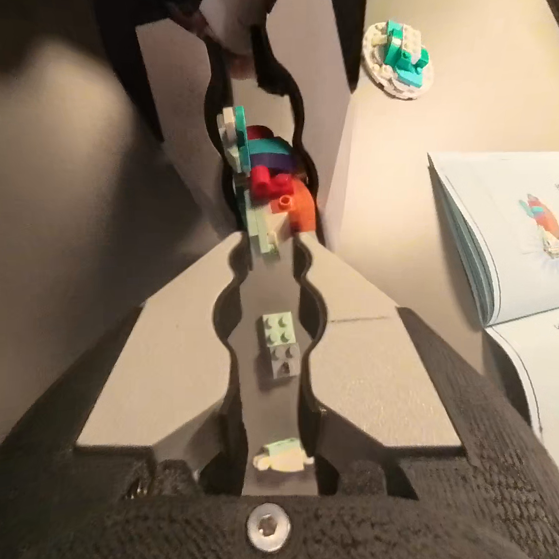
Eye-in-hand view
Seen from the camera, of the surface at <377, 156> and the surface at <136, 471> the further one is the surface at <377, 156>.
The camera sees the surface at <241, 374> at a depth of 185 mm.
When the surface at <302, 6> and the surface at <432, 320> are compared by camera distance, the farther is the surface at <432, 320>.
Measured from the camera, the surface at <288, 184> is 141 mm away.
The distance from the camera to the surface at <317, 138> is 139 mm.
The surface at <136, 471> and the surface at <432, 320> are 212 mm apart.
